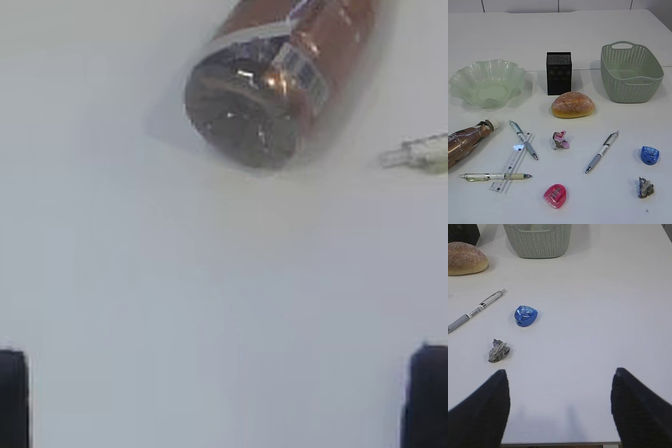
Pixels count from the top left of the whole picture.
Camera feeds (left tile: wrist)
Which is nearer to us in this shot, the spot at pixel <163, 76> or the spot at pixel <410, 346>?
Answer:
The spot at pixel <410, 346>.
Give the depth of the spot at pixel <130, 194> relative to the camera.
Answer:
41.0 cm.
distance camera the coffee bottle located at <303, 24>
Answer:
38.0 cm.
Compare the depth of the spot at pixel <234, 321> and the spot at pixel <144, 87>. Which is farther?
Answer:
The spot at pixel <144, 87>.
